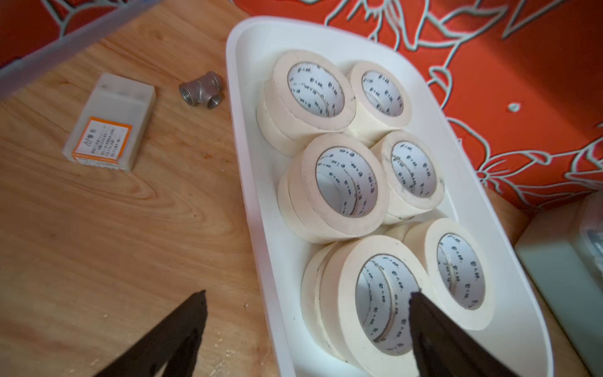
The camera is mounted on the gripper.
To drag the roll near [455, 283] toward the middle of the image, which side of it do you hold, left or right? Left
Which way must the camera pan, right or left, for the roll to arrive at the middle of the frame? Right
